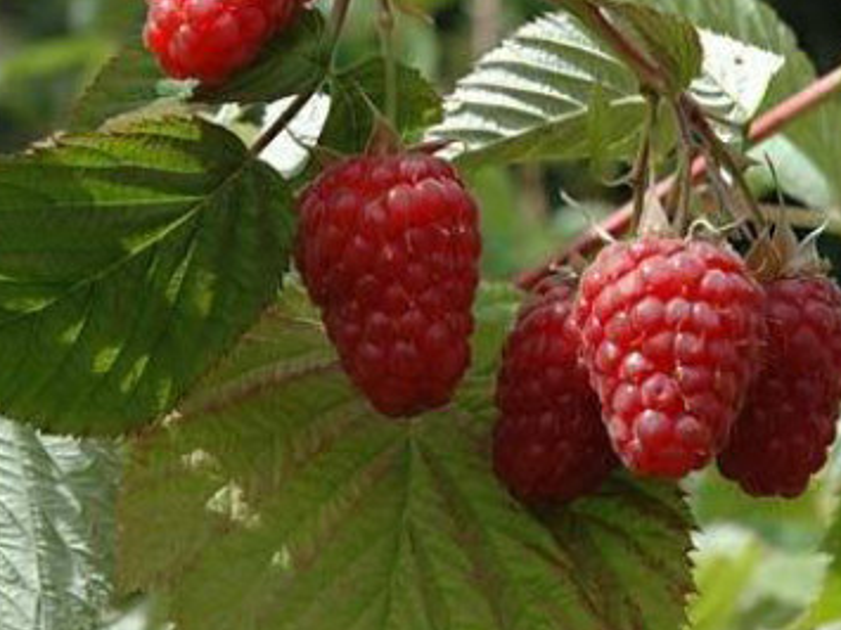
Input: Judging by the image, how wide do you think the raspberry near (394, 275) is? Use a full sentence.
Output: In reality, the raspberry near (394, 275) is 1.6 cm wide.
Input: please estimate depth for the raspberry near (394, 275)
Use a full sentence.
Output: In this image, the depth of the raspberry near (394, 275) is roughly 37.8 cm.
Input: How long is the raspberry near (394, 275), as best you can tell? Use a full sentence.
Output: From one end to the other, the raspberry near (394, 275) is roughly 2.5 cm.
